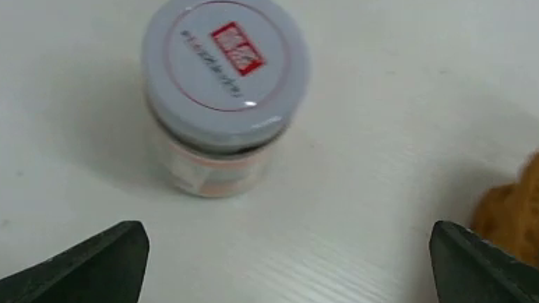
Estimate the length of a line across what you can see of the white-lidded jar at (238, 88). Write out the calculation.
Real size ~ 5.8 cm
Edges: (147, 98), (307, 81)
Size in the image = sqrt((307 - 147)**2 + (98 - 81)**2) = 161 px
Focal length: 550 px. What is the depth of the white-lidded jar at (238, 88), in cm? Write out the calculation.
Depth = focal length * real size / size in the image = 550 * 5.8 / 161 = 19.8 cm
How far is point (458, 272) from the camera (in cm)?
12.4
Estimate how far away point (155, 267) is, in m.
0.263
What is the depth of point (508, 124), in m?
0.332
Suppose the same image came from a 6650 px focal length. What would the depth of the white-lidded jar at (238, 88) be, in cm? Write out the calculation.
Depth = focal length * real size / size in the image = 6650 * 5.8 / 161 = 239.6 cm
